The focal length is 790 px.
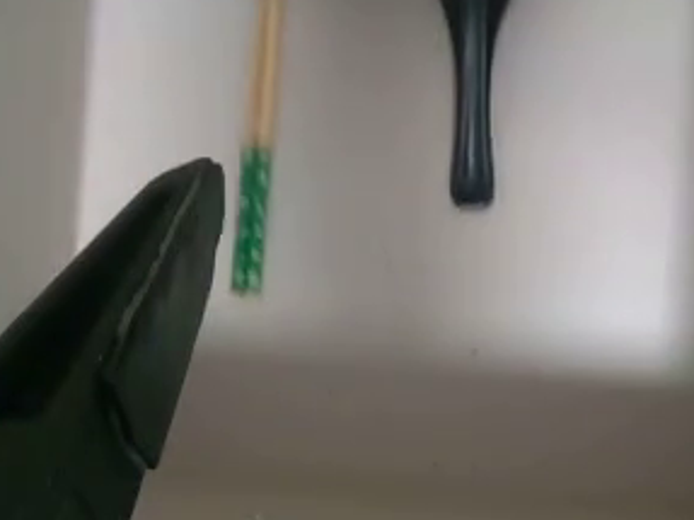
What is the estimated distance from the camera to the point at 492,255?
396 millimetres

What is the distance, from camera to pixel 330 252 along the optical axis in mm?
405

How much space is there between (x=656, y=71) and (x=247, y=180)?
0.698 feet

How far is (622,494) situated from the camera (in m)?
0.389

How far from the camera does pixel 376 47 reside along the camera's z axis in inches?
15.60

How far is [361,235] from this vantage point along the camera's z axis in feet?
1.323

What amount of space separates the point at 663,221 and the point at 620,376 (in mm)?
82

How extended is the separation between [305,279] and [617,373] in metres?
0.165

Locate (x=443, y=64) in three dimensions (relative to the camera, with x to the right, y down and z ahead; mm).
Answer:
(50, -100, 393)

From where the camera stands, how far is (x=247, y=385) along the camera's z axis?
41.1 cm

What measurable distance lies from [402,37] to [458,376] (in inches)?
6.86

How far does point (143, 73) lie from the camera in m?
0.409

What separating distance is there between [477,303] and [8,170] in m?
0.221

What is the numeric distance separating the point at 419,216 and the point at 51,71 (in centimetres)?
18.4

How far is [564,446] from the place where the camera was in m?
0.394

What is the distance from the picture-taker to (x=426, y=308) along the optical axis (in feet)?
1.318

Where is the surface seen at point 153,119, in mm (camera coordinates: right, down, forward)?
(-95, -71, 409)

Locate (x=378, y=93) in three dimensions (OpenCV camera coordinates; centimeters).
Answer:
(1.7, -8.5, 39.8)
